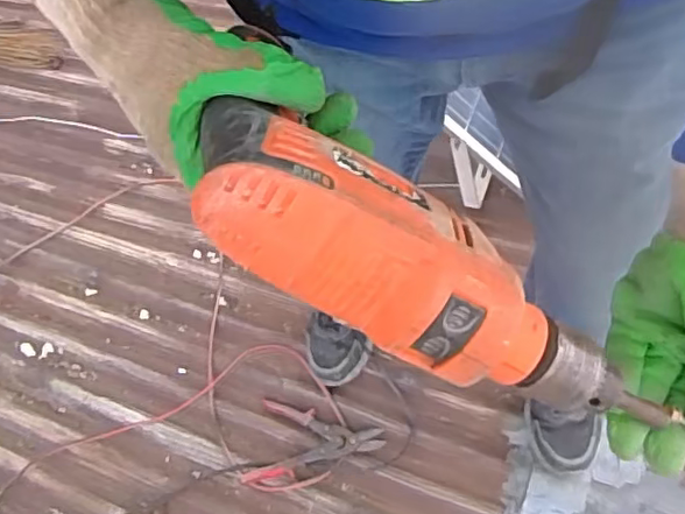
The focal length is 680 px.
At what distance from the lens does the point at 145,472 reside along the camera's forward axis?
122.9 cm

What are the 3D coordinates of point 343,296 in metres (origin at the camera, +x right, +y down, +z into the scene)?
(0.000, 0.018, 0.307)

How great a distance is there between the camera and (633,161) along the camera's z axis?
50.9 cm

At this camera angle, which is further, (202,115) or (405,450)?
(405,450)

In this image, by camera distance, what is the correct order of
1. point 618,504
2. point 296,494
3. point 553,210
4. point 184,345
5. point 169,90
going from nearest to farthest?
1. point 169,90
2. point 553,210
3. point 618,504
4. point 296,494
5. point 184,345

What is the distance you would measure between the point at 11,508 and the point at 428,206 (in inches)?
47.80

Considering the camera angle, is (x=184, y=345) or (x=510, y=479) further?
(x=184, y=345)

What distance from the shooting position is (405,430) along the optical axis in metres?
1.15

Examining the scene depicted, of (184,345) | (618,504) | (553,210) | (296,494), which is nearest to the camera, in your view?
(553,210)

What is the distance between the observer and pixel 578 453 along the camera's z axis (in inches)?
40.58

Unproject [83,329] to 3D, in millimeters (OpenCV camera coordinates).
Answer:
(-528, 146, 1399)

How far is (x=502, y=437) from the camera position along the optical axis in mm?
1123

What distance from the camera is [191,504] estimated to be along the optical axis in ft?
3.89

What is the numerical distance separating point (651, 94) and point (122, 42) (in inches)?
14.15

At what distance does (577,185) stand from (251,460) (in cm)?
84.2

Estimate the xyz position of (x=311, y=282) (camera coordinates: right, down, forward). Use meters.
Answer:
(-0.014, 0.011, 0.306)

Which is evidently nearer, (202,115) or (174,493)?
(202,115)

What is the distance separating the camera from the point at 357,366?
1.18 metres

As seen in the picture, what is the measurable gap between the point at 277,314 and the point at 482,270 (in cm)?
102.8

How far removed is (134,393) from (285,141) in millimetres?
1120

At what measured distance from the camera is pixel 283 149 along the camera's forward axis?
30.1cm

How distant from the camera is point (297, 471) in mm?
1154

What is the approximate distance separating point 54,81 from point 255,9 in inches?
59.18
